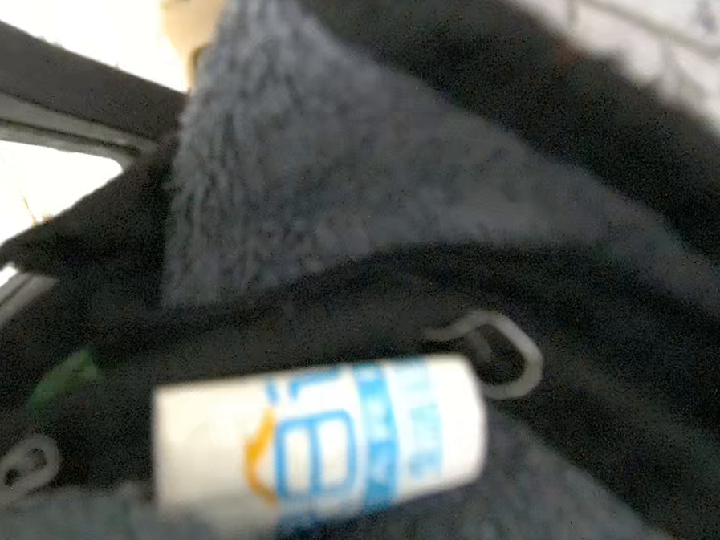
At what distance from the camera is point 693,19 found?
0.07 m

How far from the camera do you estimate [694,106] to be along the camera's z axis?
0.225 ft

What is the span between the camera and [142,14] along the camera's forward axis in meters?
0.10

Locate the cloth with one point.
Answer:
(338, 187)

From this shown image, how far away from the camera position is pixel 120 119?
78 millimetres

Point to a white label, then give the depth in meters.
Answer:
(322, 436), 0.061 meters

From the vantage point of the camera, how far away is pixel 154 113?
0.277 feet

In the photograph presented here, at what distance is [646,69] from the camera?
0.226 ft

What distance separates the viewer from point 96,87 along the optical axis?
0.07m

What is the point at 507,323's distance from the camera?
0.239 ft

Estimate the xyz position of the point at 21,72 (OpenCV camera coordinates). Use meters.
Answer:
(-0.044, -0.024, 0.061)

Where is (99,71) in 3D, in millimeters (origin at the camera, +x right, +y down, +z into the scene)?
(-39, -28, 73)

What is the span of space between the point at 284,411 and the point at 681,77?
5.5 centimetres
